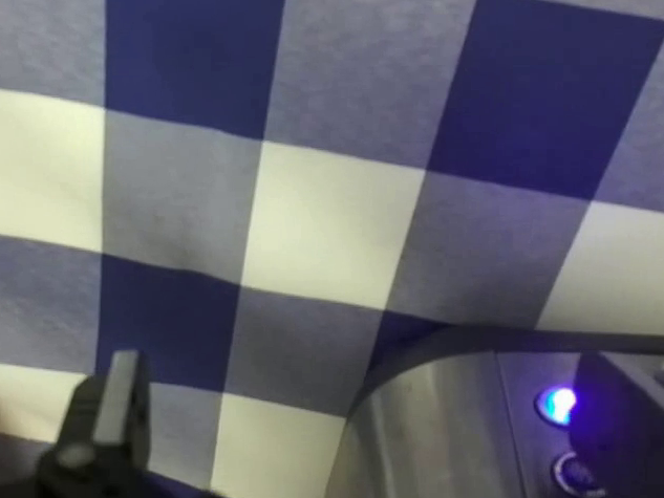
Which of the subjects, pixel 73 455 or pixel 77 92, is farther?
pixel 77 92

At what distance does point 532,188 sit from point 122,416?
4.66 inches

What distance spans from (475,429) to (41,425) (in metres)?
0.14

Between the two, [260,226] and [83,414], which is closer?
[83,414]

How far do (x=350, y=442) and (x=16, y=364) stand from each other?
10.7 cm

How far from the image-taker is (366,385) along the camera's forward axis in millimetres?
221

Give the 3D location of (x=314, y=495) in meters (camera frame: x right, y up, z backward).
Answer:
(-0.006, -0.082, -0.253)

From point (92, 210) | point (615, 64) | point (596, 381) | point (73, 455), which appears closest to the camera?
point (73, 455)

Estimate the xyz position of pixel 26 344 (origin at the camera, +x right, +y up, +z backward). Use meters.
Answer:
(-0.094, -0.029, -0.226)

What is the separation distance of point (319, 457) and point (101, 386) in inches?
4.78

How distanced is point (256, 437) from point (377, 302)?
0.207ft

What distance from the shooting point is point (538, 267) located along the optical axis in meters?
0.21

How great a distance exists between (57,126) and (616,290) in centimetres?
15.0

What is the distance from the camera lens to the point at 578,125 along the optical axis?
0.621ft

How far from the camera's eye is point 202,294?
0.711 feet

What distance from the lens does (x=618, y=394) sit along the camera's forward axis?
6.01 inches

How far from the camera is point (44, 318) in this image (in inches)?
8.75

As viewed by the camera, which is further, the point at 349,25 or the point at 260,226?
the point at 260,226

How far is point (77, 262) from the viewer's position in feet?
0.70

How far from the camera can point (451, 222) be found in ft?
0.67

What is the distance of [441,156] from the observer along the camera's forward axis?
194mm

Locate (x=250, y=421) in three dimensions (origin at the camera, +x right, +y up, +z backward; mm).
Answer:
(-26, -55, -239)

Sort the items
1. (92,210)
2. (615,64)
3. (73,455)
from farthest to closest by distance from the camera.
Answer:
(92,210) → (615,64) → (73,455)
